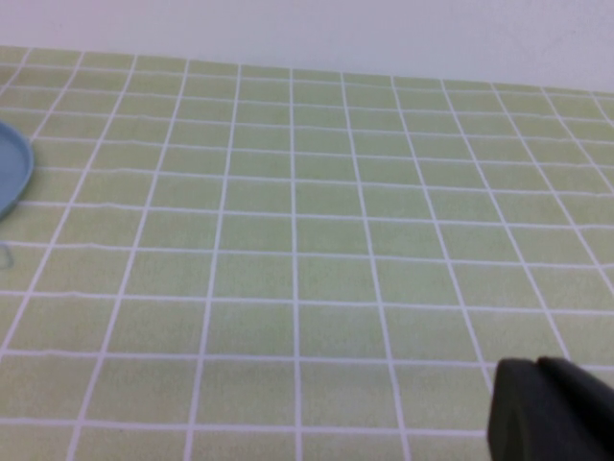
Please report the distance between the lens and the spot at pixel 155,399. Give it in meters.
0.279
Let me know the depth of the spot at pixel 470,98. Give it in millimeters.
556
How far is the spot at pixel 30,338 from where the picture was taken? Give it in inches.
11.8
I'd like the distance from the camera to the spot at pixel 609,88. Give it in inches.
23.3
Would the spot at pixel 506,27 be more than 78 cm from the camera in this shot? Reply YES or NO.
NO
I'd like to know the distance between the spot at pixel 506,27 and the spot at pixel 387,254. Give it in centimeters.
30.5
